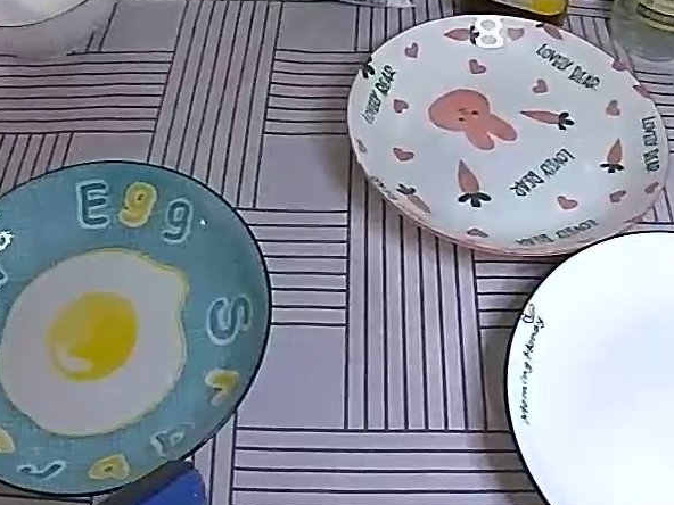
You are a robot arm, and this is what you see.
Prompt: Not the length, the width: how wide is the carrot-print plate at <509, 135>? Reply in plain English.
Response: I'd estimate 7.7 inches.

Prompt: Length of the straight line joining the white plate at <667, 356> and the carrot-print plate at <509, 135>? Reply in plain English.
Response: Looks like 6.8 inches.

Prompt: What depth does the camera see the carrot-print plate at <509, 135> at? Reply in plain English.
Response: It's 20.6 inches away.

